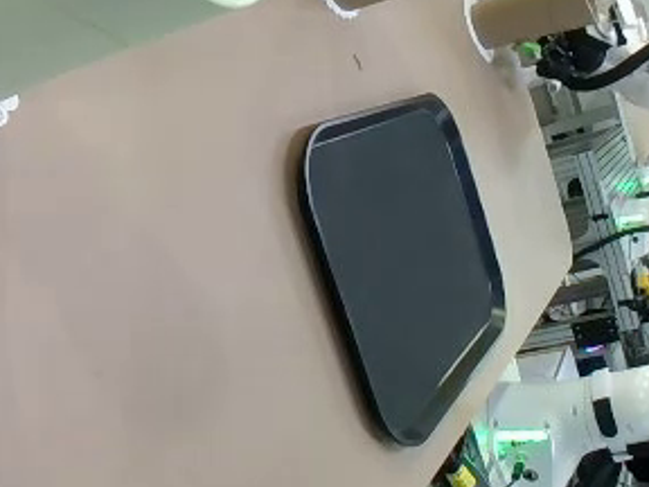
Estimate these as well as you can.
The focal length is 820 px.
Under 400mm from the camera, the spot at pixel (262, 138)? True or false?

false

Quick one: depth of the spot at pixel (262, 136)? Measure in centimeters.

The camera is 56cm from the spot at pixel (262, 136).

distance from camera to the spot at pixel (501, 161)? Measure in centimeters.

Close to 101cm.

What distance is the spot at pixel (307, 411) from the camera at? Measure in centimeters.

Around 54cm.

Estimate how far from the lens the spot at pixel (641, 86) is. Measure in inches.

It's 44in away.

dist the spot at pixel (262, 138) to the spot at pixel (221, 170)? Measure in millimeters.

I'd say 57mm.

